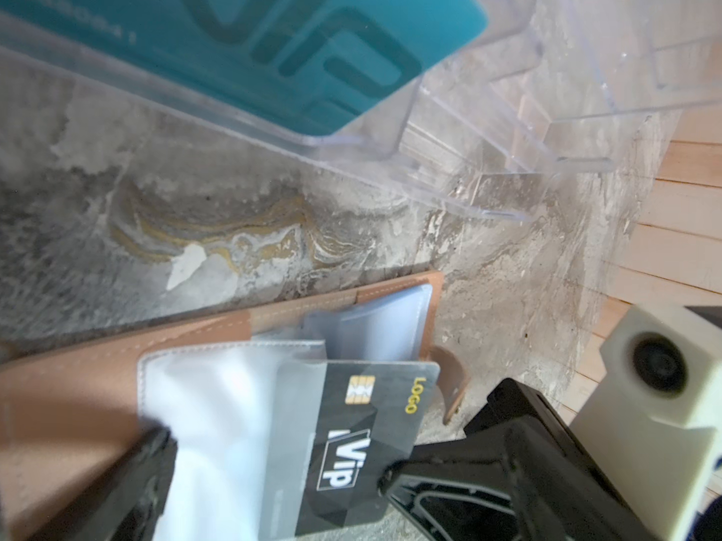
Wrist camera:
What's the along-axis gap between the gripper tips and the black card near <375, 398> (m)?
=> 0.024
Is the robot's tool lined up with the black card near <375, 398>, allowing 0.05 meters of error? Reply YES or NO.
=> YES
